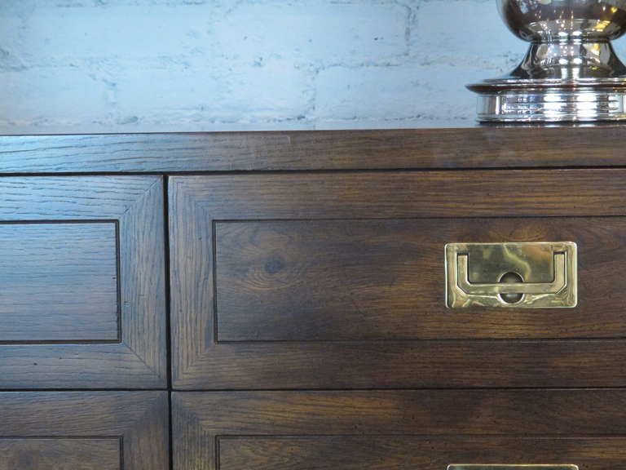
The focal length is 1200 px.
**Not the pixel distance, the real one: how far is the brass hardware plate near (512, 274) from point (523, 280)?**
0.010 m

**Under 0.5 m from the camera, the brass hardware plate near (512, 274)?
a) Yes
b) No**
b

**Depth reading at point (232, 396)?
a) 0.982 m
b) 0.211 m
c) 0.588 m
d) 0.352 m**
a

